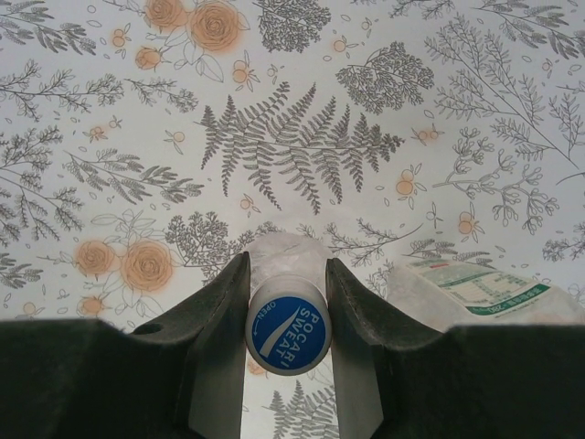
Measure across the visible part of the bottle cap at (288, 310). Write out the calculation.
Actual size ≈ 3.5 cm
Opposite edges: (288, 274), (288, 375)
Apparent size = 375 − 274 = 101 px
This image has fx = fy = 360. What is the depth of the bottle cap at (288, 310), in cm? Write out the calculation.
Depth = focal length × actual size ÷ apparent size = 360 × 3.5 ÷ 101 = 12.5 cm
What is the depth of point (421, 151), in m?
0.282
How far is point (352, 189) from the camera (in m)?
0.282
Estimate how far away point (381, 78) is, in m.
0.281
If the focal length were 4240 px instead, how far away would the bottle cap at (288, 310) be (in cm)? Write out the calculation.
Depth = focal length × actual size ÷ apparent size = 4240 × 3.5 ÷ 101 = 146.9 cm
